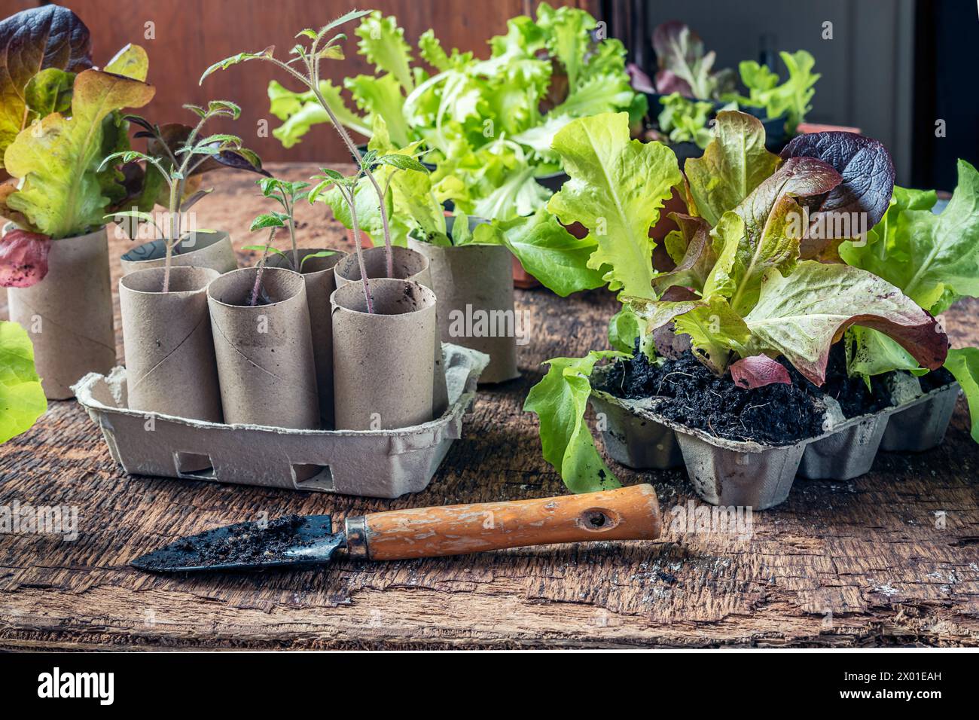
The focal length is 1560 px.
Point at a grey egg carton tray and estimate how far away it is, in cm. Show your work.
Position in the image: (282, 446)
Endpoints: (106, 440), (461, 435)
Size in the image = √((461 - 106)² + (440 - 435)²) = 355 px
Physical size ≈ 15.3 cm
Depth = focal length · physical size / size in the image = 1560 · 15.3 / 355 = 67.2 cm
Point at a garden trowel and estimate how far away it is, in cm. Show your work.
Position in the image: (414, 532)
Endpoints: (132, 563), (657, 508)
Size in the image = √((657 - 132)² + (563 - 508)²) = 528 px
Physical size ≈ 21.0 cm
Depth = focal length · physical size / size in the image = 1560 · 21.0 / 528 = 62.0 cm
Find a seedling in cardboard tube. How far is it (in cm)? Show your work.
Position in the image: (312, 80)
Endpoints: (297, 36), (391, 274)
Size in the image = √((391 - 297)² + (274 - 36)²) = 256 px
Physical size ≈ 10.3 cm
Depth = focal length · physical size / size in the image = 1560 · 10.3 / 256 = 62.8 cm
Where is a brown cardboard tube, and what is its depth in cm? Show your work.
Position in the image: (319, 316)
Endpoints: (312, 250), (331, 428)
Size in the image = √((331 - 312)² + (428 - 250)²) = 179 px
Physical size ≈ 8.0 cm
Depth = focal length · physical size / size in the image = 1560 · 8.0 / 179 = 69.7 cm
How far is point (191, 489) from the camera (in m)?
0.678
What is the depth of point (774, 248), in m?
0.625
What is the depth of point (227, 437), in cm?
66.4
